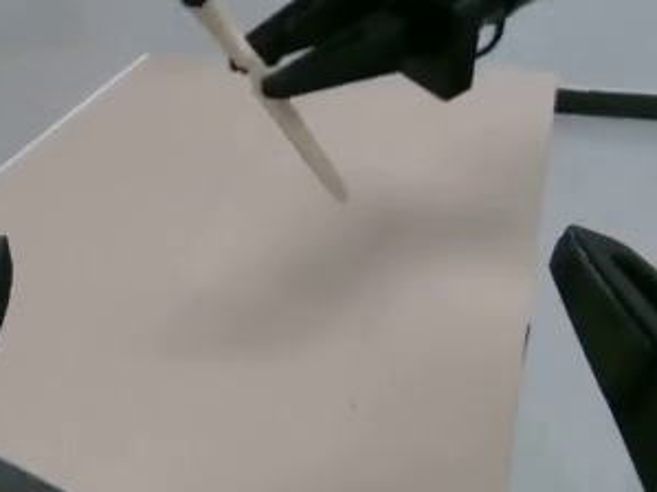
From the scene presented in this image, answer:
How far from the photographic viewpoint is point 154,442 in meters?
0.520

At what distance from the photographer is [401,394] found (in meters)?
0.548

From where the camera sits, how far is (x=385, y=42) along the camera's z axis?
14.99 inches

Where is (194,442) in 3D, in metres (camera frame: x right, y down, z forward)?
(-0.100, 0.146, 0.518)

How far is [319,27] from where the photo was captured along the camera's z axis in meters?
0.399

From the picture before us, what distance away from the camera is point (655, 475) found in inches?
4.18

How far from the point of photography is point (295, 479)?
484 mm

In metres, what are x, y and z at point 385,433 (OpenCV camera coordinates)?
(0.039, 0.135, 0.516)

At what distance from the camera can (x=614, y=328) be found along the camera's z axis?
117 mm

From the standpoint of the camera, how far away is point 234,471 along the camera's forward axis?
0.493m
